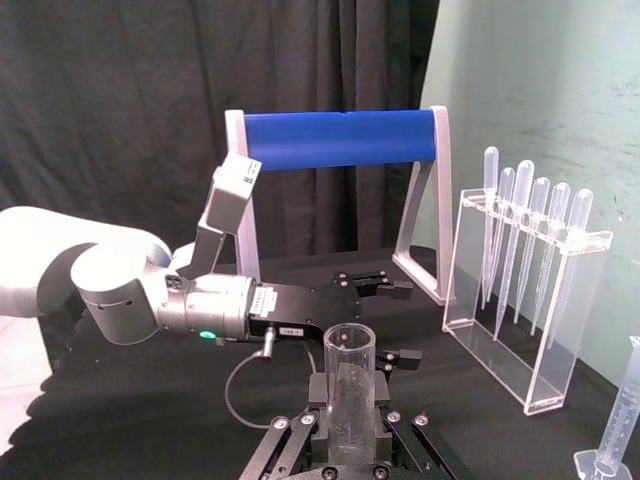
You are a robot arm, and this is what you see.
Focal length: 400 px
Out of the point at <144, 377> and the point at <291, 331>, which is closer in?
the point at <291, 331>
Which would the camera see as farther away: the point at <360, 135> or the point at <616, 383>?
the point at <616, 383>
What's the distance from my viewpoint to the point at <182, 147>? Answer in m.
1.173 meters
